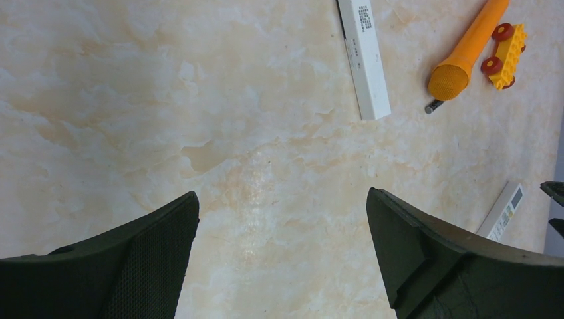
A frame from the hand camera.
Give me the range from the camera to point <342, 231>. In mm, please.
362 mm

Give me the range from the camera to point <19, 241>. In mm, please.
214 mm

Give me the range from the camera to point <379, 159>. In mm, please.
382 mm

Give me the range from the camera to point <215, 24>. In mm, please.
269 mm

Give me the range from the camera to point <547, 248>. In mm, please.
660 mm

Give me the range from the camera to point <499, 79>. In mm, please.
463 mm

